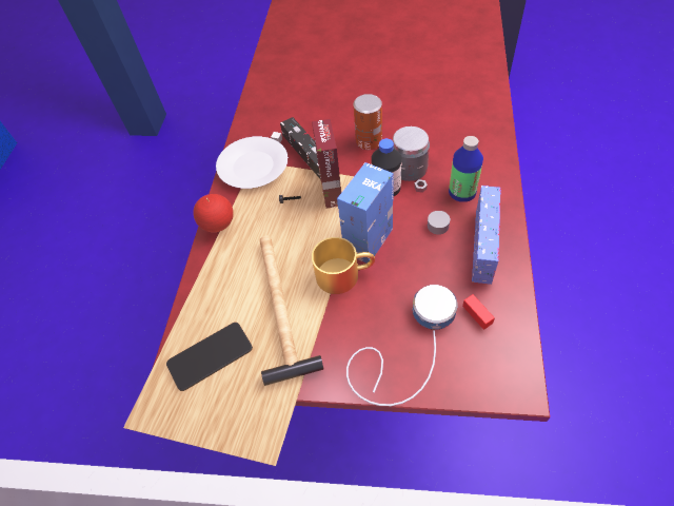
[INFO] Distance (the plate near (252, 162), the cylinder near (438, 222)): 48.1cm
[INFO] pixel (215, 153) depth (from camera): 265.4cm
[INFO] pixel (100, 463) z distance from camera: 183.0cm
[INFO] camera depth of the plate near (252, 162): 129.5cm
[INFO] farther object (pixel (225, 221) | the box near (367, 210)): pixel (225, 221)
[INFO] more distant of the block near (478, 312) / pixel (153, 336): pixel (153, 336)
[INFO] pixel (351, 163) vs pixel (290, 297) nearer camera: pixel (290, 297)
